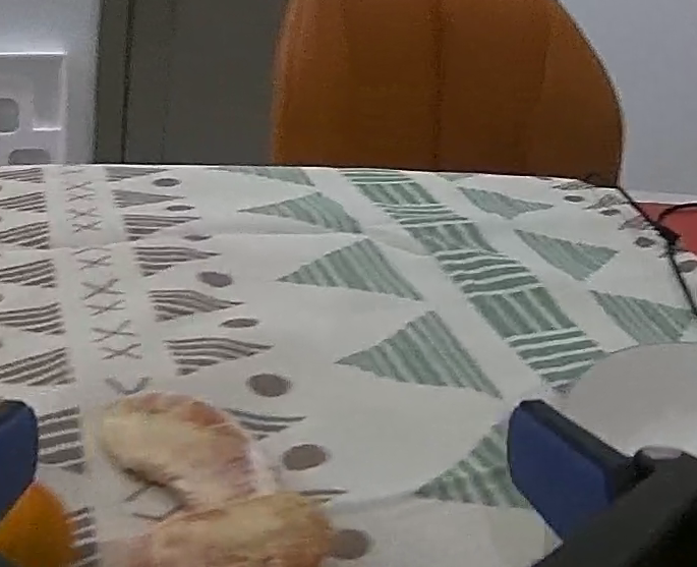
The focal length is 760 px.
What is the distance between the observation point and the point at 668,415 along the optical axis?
0.319 metres

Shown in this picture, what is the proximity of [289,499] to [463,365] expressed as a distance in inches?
5.74

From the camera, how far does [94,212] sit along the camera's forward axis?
451 mm

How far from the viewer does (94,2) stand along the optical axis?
150.6 cm

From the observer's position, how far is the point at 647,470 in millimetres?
100

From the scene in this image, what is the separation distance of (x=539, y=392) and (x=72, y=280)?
0.799ft

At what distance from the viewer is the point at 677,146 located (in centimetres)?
117.8

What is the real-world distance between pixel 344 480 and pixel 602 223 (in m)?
0.361

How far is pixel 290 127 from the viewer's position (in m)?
0.716

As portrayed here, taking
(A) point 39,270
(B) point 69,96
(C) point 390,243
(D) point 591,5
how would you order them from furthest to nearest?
1. (B) point 69,96
2. (D) point 591,5
3. (C) point 390,243
4. (A) point 39,270

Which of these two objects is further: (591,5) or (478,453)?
(591,5)

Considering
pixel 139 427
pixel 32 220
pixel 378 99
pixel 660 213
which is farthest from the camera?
pixel 378 99

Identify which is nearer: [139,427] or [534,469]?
[534,469]

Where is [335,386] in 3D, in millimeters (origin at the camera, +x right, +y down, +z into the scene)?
(-6, 46, 337)

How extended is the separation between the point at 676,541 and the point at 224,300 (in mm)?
319

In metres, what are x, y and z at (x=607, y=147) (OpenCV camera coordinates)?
(0.323, -0.163, 0.887)

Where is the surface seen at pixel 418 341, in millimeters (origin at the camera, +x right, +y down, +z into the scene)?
(35, 29, 380)

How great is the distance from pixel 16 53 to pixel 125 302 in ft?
4.471

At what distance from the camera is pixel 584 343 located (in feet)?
1.324

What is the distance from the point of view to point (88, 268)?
390mm

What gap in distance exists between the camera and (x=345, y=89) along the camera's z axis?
0.762 metres

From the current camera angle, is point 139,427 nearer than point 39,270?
Yes
